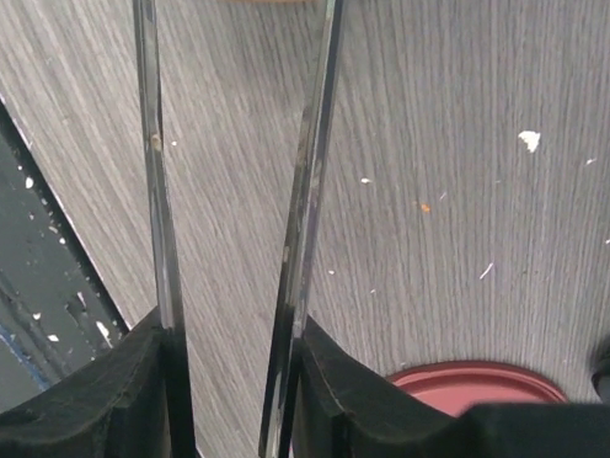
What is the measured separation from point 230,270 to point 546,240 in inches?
5.51

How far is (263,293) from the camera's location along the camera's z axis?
0.25 metres

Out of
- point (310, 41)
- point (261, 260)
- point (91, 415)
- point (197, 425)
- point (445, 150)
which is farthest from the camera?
point (197, 425)

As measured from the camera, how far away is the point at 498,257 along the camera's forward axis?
0.818ft

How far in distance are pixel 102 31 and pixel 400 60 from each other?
0.10 metres

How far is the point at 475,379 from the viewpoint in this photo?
28.5cm

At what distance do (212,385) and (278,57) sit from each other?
0.612 feet

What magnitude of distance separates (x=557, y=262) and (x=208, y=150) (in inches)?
6.44

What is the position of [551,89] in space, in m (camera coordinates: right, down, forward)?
(0.087, -0.050, 0.204)

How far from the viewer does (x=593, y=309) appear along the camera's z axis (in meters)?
0.27

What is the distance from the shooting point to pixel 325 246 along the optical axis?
0.24m

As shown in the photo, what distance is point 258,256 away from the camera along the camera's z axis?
0.24 m

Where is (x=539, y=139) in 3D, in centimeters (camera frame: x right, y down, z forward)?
(8.8, -3.4, 21.5)

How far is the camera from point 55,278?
241 millimetres

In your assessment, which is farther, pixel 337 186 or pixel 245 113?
pixel 337 186

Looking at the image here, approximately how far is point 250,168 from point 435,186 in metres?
0.08

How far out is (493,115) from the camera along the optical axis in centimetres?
20.8

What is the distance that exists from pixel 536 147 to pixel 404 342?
0.12 meters

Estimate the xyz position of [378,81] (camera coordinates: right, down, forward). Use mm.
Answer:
(25, -52, 198)

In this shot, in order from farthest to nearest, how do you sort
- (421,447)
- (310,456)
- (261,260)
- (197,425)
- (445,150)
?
(197,425)
(261,260)
(445,150)
(310,456)
(421,447)

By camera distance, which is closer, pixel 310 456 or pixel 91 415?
pixel 91 415

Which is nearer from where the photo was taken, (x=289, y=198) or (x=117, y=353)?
(x=117, y=353)

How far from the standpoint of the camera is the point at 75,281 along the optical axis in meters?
0.24
